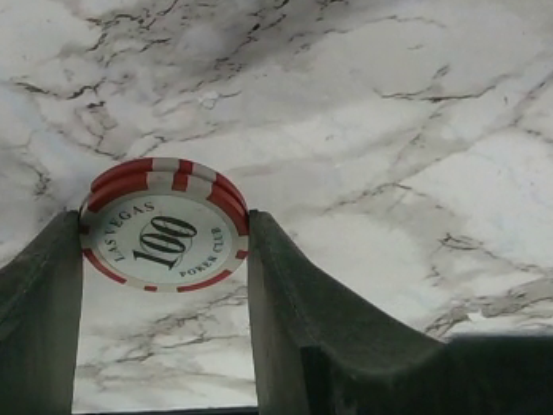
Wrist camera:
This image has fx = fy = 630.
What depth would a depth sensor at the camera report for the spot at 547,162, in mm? 193 mm.
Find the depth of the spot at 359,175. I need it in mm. 206 mm.
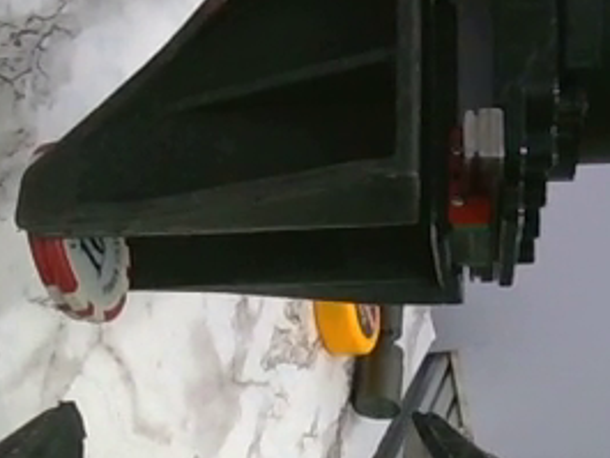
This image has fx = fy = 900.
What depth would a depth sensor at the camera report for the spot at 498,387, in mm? 775 mm.
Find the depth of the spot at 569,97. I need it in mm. 173 mm.
